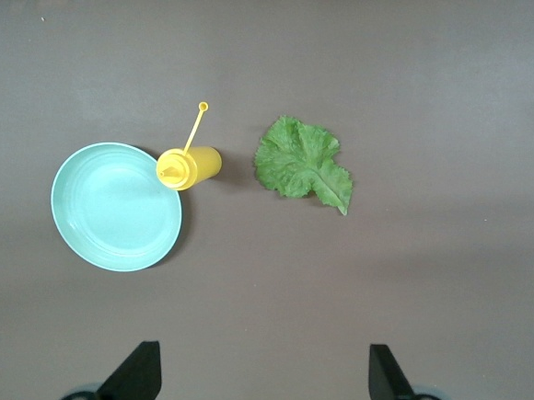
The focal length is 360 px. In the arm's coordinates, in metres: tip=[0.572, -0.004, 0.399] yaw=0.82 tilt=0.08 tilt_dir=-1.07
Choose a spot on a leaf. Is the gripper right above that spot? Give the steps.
Leaf: pixel (294, 163)
Going straight down, the gripper lands at: (288, 210)
Gap right in the image: about 0.010 m
Gap up in the image: about 0.073 m
Image right, in the arm's axes = (cos(yaw), sin(yaw)) = (cos(0.82), sin(0.82)) = (0.682, 0.731)
Image up, in the arm's axes = (-sin(yaw), cos(yaw)) = (-0.731, 0.682)
Move = gap right * image right + gap up * image up = 0.010 * (0.682, 0.731) + 0.073 * (-0.731, 0.682) = (-0.047, 0.057) m
Goal = tip + move = (0.572, -0.004) + (-0.047, 0.057) = (0.525, 0.053) m
Distance to move = sqrt((-0.047)^2 + 0.057^2) = 0.074 m
Lined up (within 0.02 m)? 0.074 >= 0.02, so no
